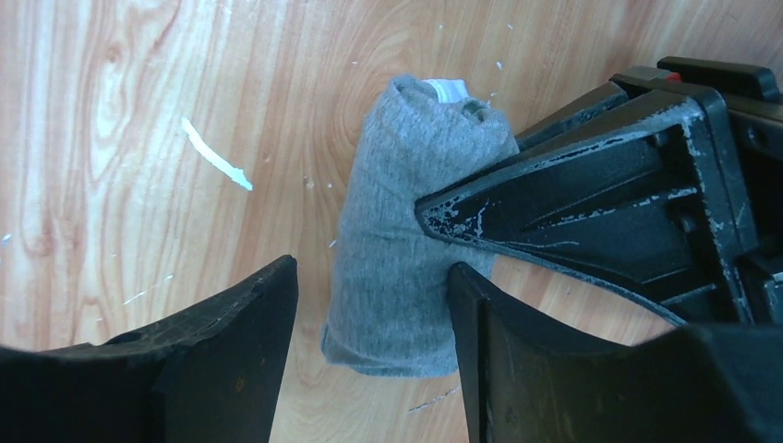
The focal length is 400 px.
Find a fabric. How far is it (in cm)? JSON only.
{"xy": [430, 140], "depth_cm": 12.1}
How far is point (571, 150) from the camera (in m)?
0.113
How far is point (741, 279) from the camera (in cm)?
11.1
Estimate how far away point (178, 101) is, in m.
0.138
